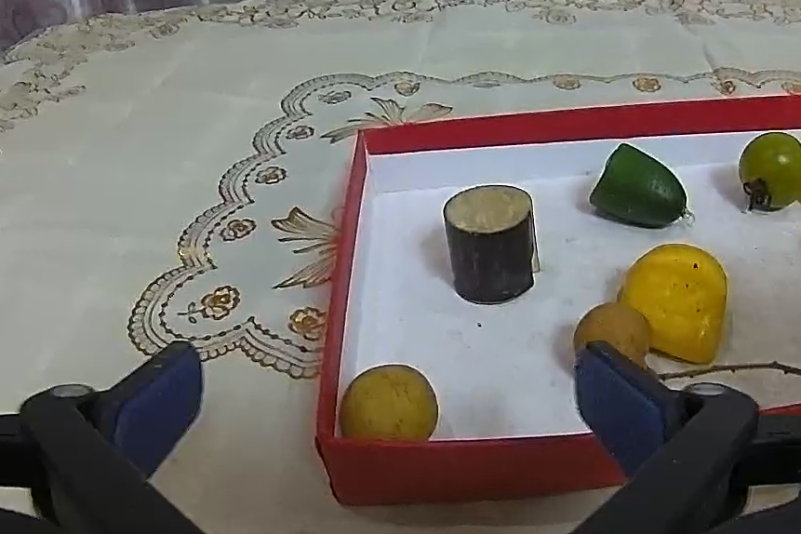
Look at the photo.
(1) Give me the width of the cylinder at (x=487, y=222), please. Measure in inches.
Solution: 1.3 inches
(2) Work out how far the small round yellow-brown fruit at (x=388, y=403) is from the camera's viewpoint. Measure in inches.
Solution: 7.7 inches
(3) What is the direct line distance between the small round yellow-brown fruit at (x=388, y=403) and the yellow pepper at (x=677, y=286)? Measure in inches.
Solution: 4.3 inches
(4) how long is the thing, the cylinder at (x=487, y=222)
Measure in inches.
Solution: 1.8 inches
